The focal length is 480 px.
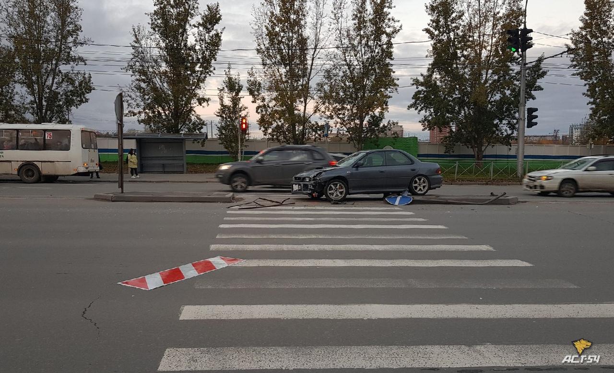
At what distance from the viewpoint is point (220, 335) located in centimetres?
420

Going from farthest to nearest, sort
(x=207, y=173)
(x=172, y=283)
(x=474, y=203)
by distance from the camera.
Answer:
(x=207, y=173) → (x=474, y=203) → (x=172, y=283)

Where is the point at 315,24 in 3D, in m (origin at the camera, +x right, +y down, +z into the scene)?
(0.56, -10.85, 31.92)

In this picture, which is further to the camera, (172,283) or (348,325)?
(172,283)

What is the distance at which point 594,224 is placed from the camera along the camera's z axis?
10.3 m

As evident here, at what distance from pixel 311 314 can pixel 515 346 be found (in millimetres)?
1852

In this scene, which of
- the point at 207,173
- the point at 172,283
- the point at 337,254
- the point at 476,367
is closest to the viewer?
the point at 476,367

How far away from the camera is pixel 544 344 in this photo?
13.4 feet

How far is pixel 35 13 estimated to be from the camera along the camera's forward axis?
29.9 m

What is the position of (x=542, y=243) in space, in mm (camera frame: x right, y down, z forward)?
(4062, 994, 8234)

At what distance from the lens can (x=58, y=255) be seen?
7.03m

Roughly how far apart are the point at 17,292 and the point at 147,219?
16.5ft

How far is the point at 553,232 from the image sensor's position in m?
9.34

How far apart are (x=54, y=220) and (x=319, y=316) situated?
773cm

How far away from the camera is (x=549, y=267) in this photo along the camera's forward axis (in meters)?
6.65

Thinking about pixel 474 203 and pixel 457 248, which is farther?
pixel 474 203

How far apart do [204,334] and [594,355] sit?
3.26 meters

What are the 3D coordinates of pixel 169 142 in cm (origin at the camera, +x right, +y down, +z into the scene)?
(-852, -270, 2948)

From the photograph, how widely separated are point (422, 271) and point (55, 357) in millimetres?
4364

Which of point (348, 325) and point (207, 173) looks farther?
point (207, 173)

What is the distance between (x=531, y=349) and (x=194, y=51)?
31.1 metres

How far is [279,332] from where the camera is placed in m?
4.27

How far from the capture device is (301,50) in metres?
31.4
